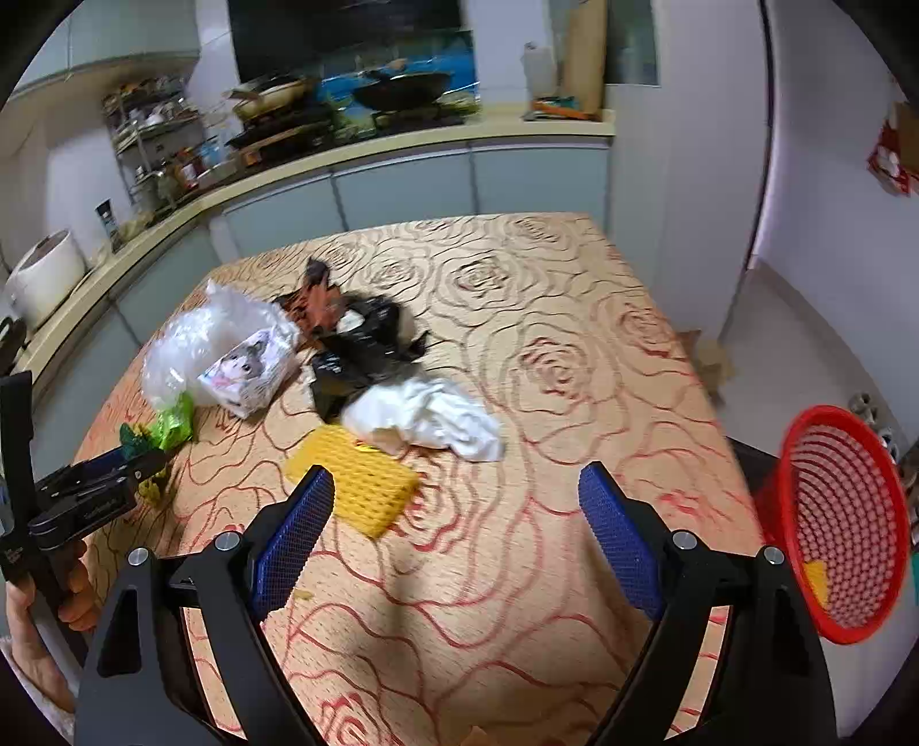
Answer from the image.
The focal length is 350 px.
**Can you estimate how wide the white tissue actually is?**
1.5 in

**What's the distance to the white tissue from the camera position?**
7.3 in

